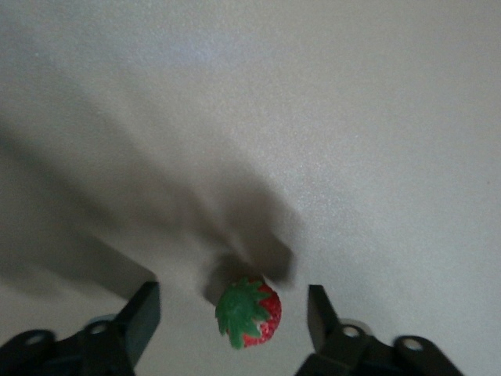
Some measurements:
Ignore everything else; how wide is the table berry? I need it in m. 0.029 m
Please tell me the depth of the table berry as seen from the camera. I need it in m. 0.132 m
